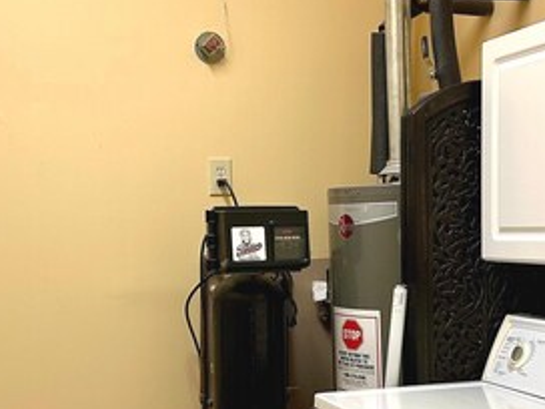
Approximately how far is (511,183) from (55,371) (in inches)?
57.7

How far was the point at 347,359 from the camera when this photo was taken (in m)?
2.62

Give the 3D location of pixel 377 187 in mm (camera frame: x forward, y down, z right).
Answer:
(2567, -47, 306)

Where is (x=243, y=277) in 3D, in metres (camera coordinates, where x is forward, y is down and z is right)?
(2.55, 0.22, -0.09)

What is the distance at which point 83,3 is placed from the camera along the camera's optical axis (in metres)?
2.75

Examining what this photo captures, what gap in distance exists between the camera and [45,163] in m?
2.69

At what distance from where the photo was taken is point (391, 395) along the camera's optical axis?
2.17m

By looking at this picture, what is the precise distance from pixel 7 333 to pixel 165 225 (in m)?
0.59

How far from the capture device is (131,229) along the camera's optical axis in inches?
109

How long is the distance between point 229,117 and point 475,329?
1.07 meters

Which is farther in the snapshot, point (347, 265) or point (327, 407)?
point (347, 265)

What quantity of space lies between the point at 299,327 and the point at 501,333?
0.80 metres

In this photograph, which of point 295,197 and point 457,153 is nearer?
point 457,153

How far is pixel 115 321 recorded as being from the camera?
8.98 feet

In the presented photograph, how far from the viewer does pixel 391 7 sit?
110 inches

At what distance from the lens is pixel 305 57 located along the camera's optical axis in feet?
9.87

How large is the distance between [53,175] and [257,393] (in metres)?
0.91

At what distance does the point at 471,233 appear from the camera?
2.41 metres

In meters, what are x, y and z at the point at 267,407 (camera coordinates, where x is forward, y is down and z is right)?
(2.56, 0.60, -0.02)

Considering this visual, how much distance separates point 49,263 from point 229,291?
58 cm

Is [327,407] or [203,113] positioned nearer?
[327,407]
